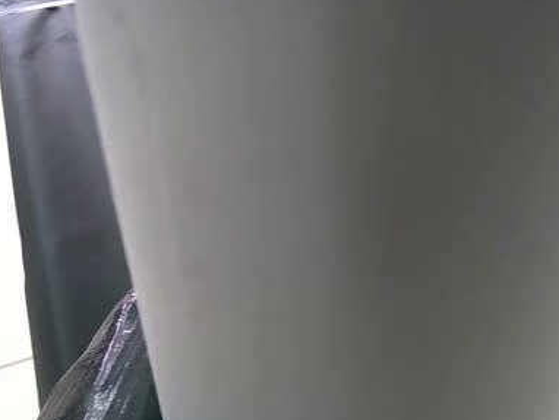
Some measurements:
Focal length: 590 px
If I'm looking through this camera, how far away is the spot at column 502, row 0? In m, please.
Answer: 0.041 metres
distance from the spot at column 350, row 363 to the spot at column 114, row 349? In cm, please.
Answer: 2.7 centimetres
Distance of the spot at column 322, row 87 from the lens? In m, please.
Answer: 0.044 metres
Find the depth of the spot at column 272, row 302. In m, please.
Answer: 0.054 metres
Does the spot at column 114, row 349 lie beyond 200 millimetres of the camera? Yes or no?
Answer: no
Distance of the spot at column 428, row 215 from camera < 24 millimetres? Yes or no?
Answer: no
